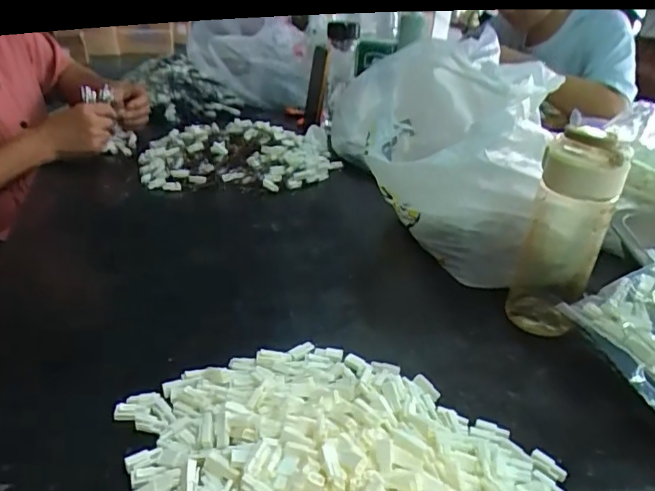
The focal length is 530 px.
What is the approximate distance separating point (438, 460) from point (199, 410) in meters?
0.179

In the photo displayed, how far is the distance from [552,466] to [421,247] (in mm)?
358

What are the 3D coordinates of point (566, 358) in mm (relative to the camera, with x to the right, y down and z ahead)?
(233, 111, 519)

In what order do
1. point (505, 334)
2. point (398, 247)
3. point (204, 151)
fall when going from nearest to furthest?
1. point (505, 334)
2. point (398, 247)
3. point (204, 151)

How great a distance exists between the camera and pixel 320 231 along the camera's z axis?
0.699 metres

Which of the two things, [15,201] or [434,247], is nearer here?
[434,247]

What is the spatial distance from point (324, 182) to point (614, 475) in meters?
0.620

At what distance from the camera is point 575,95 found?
1.088m

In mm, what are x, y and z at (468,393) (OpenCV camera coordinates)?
(122, 128, 459)

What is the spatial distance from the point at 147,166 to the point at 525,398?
69.3cm

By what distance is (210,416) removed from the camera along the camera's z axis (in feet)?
1.293

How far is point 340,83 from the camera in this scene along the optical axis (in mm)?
1193

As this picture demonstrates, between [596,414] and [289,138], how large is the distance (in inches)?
28.47

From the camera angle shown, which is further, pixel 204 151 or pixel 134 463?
pixel 204 151

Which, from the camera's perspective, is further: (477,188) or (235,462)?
(477,188)

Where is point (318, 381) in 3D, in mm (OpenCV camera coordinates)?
(-7, 111, 434)

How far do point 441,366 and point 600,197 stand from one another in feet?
0.684

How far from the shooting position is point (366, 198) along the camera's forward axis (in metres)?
0.858

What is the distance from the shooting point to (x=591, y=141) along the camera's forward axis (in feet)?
1.548

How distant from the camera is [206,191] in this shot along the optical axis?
2.835 ft

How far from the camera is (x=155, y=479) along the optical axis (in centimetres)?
35.1

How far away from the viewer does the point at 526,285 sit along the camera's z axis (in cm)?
57.2

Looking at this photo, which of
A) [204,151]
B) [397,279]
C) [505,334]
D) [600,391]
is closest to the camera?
[600,391]
